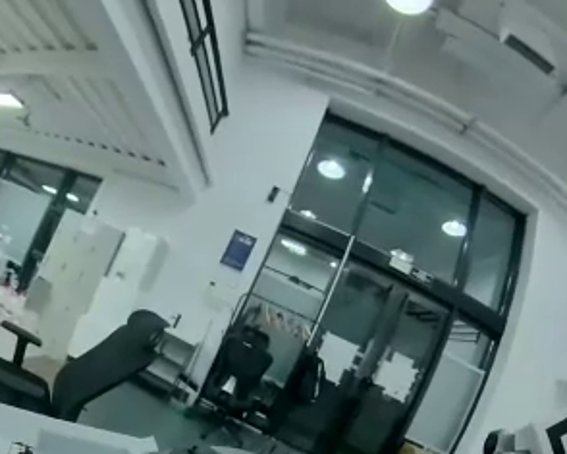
Query: Which is closer to the camera if you compare the surface at 367,408 and the surface at 411,64?
Result: surface at 367,408
Query: Is the surface at 161,87 at less than 470cm from the camera? Write 1 for yes and 0 for no.
Result: 1
Query: how far away is the surface at 47,277 from the camera in this shot
Give it in centimetres. Leave out the unit.
Result: 265
Query: The surface at 367,408 is how far from the surface at 161,87? Give it in centimetres. Leave out the unit.
Result: 404
Query: Along the viewing direction, how far away is the surface at 99,126? Give it in centimetres. Leave out the unit.
Result: 318
